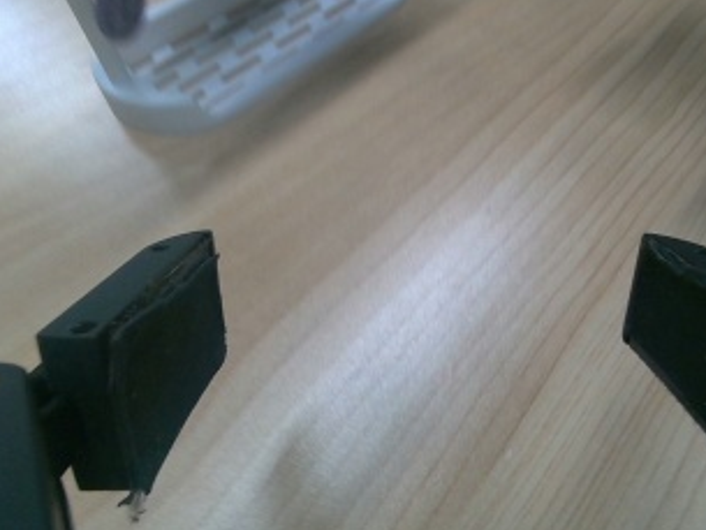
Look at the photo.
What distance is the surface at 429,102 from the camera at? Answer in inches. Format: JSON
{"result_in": 8.4}
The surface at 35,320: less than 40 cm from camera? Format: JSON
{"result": true}
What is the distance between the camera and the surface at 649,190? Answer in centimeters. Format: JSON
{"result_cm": 18.4}
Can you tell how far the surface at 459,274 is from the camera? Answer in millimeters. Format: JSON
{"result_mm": 167}
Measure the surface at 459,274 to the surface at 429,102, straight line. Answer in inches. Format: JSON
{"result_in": 3.4}
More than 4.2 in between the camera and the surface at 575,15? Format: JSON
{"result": true}
